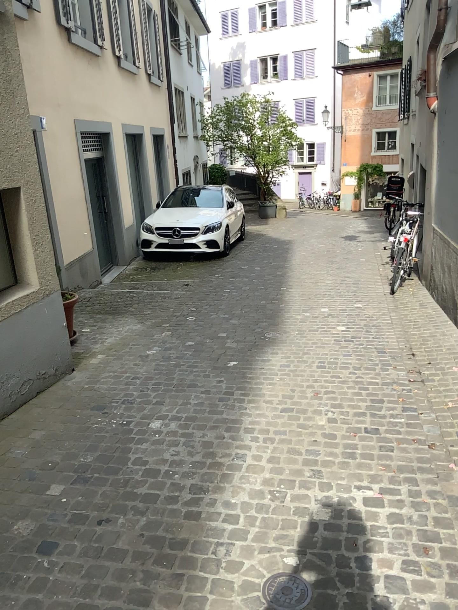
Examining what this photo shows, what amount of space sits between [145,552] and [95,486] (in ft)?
1.91

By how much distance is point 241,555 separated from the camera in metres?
2.11

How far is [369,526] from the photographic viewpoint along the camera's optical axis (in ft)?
7.34

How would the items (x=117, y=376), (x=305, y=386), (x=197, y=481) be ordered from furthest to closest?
(x=117, y=376), (x=305, y=386), (x=197, y=481)

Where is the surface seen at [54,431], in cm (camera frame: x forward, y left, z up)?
(317, 108, -83)

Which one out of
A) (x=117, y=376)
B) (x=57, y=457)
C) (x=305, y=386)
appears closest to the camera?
(x=57, y=457)

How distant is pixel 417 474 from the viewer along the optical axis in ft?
8.56

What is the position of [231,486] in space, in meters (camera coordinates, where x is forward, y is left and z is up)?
(2.56, -0.02, -0.95)

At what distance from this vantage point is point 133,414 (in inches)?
132

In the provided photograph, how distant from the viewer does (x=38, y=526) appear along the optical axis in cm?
232

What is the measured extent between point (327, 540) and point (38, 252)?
2.85 meters

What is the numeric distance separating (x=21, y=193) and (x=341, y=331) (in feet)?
10.2

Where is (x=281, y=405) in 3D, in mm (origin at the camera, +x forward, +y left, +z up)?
(3443, -363, -726)

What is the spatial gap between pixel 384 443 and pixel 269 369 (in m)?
1.34

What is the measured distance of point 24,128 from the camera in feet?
11.3

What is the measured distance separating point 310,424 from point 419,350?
1.66m

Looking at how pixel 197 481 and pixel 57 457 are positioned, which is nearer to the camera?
pixel 197 481

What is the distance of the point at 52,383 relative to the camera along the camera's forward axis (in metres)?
3.95

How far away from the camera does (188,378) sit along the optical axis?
3.94m

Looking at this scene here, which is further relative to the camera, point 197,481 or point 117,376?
point 117,376

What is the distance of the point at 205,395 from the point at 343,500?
4.69 feet

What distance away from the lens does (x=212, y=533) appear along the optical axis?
87.8 inches
